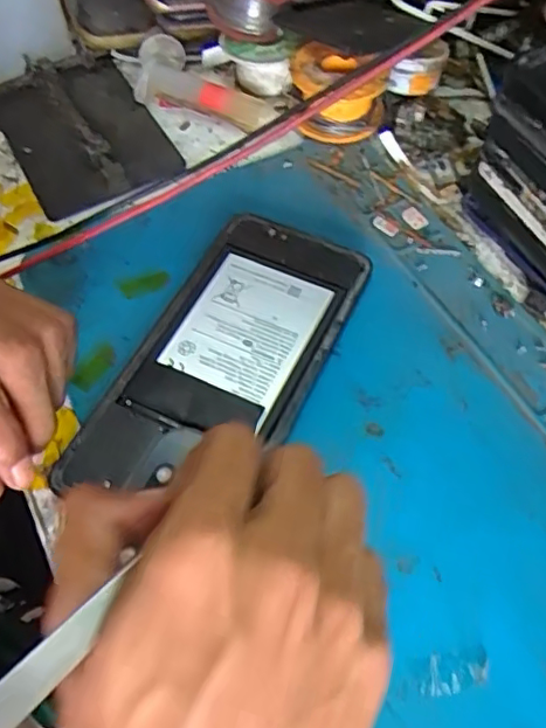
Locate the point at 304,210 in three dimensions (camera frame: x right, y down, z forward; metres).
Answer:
(0.016, -0.079, 0.337)

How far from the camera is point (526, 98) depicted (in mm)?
275

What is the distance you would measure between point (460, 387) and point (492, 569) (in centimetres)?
7.7

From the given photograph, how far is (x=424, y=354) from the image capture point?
29.2cm

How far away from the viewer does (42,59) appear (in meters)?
0.394

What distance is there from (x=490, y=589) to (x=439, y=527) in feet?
0.090

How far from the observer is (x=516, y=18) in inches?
14.95

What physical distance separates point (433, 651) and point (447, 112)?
0.950 ft

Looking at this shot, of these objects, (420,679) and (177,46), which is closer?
(420,679)

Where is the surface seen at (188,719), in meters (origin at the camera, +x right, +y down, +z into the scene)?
(-0.019, 0.081, 0.152)

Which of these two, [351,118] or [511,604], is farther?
[351,118]

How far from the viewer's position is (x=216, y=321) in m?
0.294

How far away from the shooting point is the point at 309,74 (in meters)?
0.359

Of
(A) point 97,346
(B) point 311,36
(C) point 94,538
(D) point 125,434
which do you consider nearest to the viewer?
(C) point 94,538

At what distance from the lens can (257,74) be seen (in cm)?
38.0

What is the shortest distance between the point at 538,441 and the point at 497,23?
0.862ft

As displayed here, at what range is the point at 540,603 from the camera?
0.237 meters

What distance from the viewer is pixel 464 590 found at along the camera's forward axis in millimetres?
239

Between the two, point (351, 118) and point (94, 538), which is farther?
point (351, 118)

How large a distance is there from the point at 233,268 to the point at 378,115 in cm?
14.1

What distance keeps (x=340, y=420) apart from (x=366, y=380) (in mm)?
23

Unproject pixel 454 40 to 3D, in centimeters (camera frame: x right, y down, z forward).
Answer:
(10.9, -19.6, 39.5)

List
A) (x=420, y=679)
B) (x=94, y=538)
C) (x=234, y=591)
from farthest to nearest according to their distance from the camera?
(x=420, y=679) > (x=94, y=538) > (x=234, y=591)
